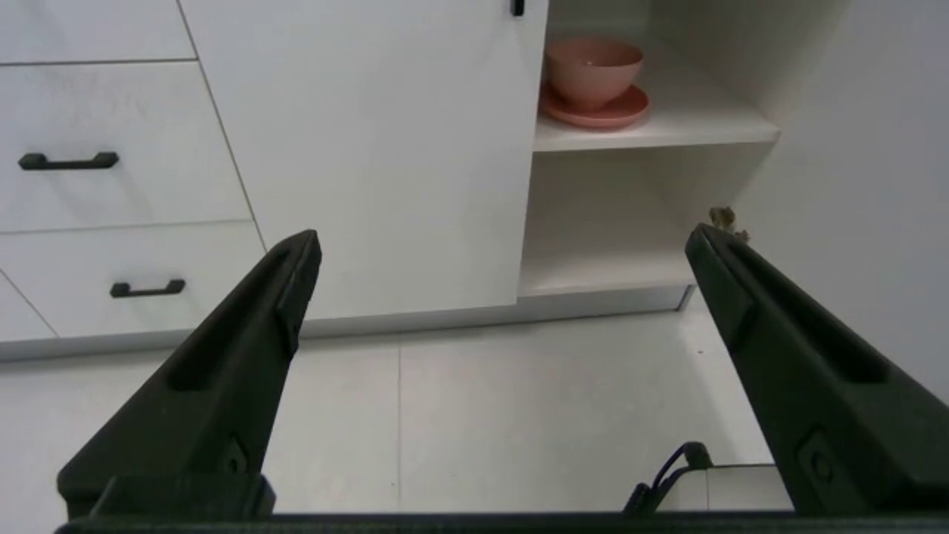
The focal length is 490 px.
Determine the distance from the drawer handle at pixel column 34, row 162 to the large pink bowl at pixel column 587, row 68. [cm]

71.6

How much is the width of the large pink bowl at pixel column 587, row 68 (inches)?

4.9

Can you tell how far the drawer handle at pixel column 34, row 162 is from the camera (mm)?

583

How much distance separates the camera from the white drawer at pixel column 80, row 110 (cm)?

56.4

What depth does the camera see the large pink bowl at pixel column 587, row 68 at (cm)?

68.7

